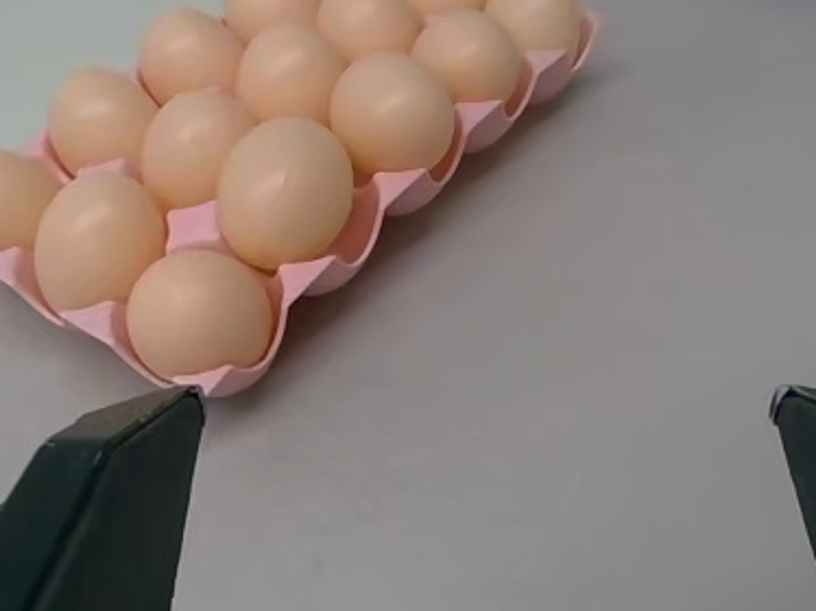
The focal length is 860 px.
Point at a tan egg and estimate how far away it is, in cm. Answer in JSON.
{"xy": [99, 238], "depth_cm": 26.3}
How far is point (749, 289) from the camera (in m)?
0.28
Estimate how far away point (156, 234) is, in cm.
27.2
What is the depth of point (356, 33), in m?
0.33
